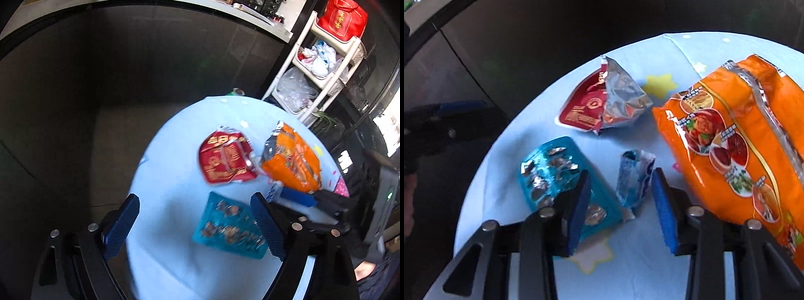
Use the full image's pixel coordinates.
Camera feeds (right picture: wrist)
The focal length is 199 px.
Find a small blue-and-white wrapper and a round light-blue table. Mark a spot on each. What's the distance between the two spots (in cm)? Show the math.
Small blue-and-white wrapper: pixel (633, 180), depth ≈ 12.0 cm
Round light-blue table: pixel (629, 290), depth ≈ 9.9 cm
Offset across the image ≈ 7.7 cm
Depth offset = 12.0 - 9.9 = 2.1 cm
Total distance = sqrt(offset across the image^2 + depth offset^2) = sqrt(7.7^2 + 2.1^2) = 8.0 cm
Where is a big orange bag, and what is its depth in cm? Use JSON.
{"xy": [751, 154], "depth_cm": 10.3}
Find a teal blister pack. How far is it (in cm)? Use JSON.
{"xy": [557, 180], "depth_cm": 14.6}
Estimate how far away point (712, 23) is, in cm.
74.3
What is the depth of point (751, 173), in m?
0.098
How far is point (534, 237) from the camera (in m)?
0.059
